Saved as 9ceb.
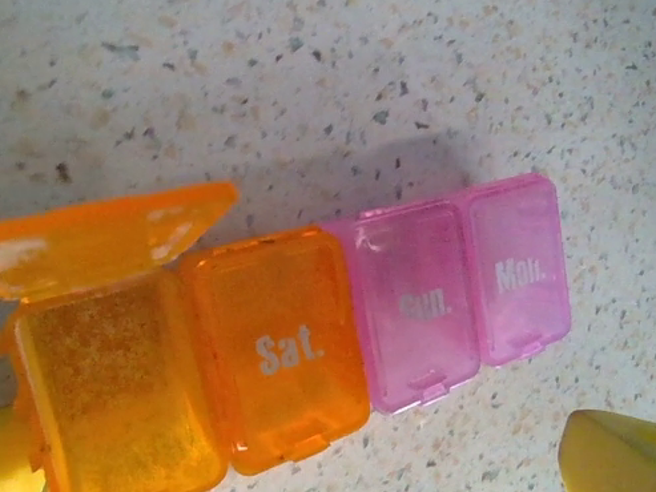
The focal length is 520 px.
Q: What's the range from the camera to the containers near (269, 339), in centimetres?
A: 9.0 centimeters
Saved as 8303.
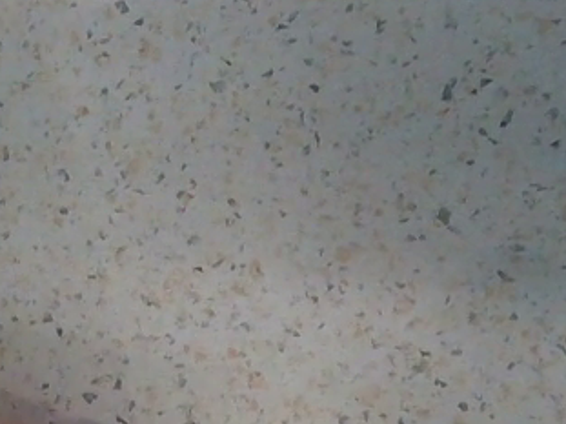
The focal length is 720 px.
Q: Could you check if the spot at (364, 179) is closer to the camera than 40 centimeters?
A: yes
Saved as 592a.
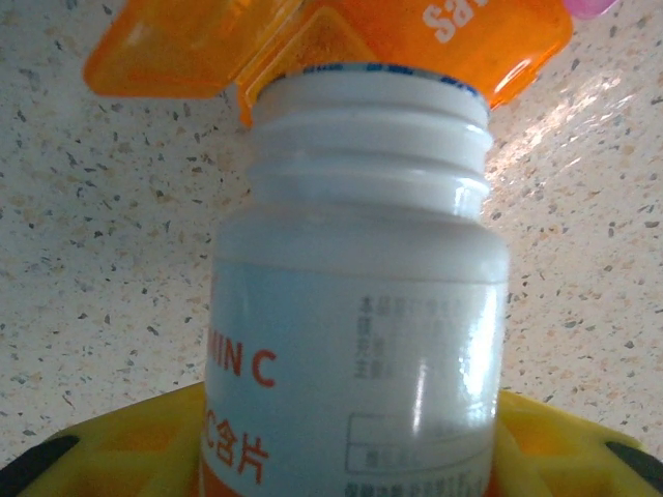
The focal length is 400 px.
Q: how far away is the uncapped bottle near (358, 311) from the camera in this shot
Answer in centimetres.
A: 4.7 centimeters
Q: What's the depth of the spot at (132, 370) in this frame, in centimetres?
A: 13.8 centimeters
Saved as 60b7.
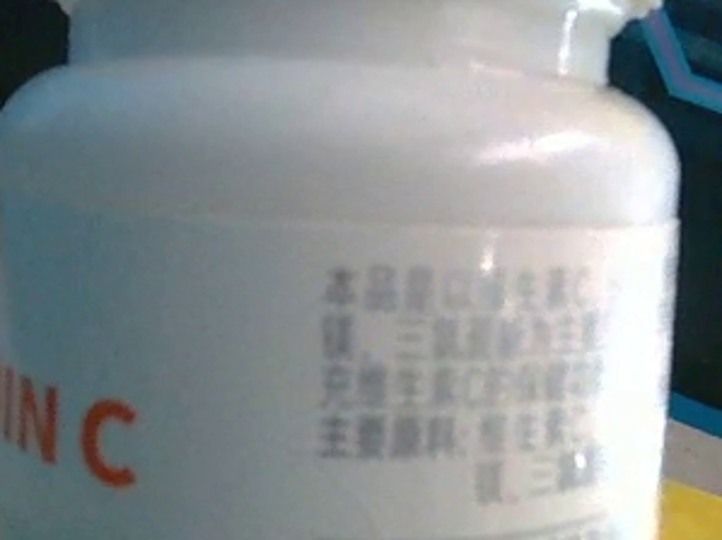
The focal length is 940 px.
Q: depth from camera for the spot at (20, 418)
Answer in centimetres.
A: 5.7 centimeters
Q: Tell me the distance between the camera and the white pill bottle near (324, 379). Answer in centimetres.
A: 5.0 centimeters
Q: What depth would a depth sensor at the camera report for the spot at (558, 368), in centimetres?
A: 5.5 centimeters
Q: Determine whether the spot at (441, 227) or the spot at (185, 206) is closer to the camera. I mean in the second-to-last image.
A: the spot at (441, 227)
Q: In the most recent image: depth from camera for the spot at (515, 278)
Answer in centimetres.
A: 5.2 centimeters
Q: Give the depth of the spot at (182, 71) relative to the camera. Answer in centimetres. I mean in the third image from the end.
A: 20.6 centimeters
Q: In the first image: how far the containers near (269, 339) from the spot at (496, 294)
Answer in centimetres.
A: 5.2 centimeters
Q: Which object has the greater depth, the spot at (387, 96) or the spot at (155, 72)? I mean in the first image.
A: the spot at (387, 96)
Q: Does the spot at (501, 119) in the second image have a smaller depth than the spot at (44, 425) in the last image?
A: no
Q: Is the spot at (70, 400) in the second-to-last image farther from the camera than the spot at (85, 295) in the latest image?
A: yes
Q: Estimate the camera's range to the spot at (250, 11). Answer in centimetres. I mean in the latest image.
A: 5.1 centimeters
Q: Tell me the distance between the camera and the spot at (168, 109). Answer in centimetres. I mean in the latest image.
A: 5.1 centimeters
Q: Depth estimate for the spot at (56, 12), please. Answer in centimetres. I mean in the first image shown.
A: 9.1 centimeters
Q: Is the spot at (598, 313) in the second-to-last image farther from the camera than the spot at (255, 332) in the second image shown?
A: no
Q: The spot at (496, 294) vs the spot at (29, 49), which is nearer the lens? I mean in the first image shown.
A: the spot at (29, 49)
